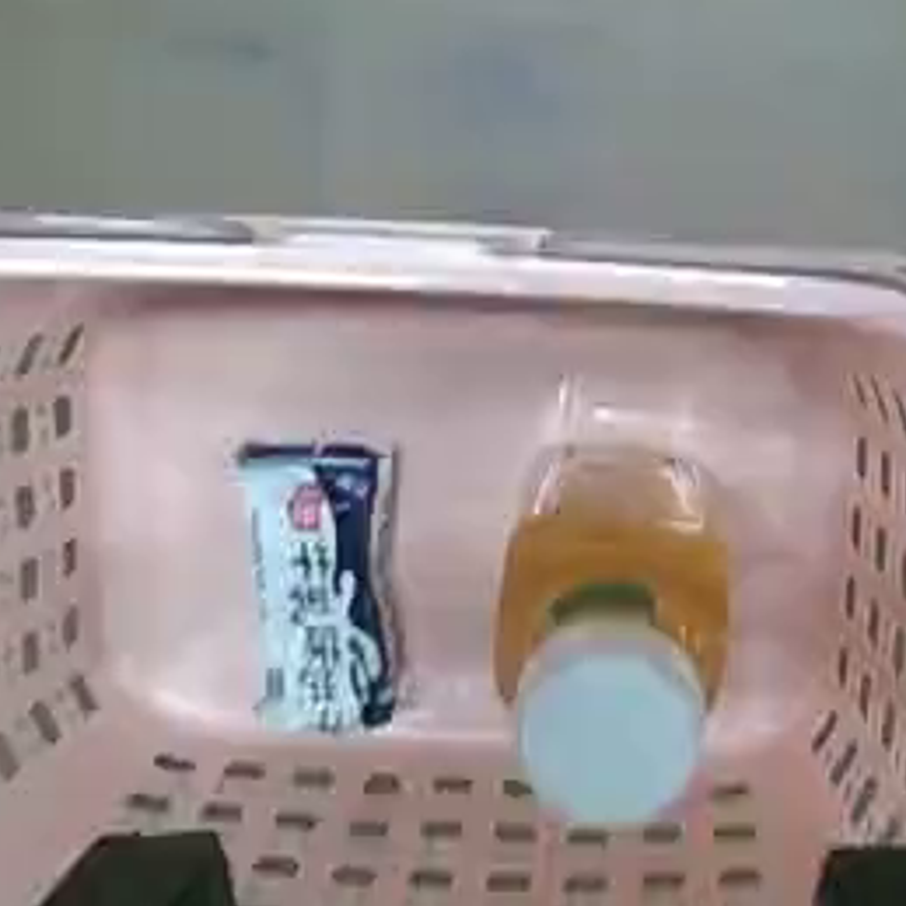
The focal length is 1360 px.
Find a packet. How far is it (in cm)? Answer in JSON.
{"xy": [313, 585], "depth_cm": 41.5}
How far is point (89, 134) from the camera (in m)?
0.41
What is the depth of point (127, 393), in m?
0.42
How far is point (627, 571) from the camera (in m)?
0.32
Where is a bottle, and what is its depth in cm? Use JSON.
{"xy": [610, 624], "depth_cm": 28.8}
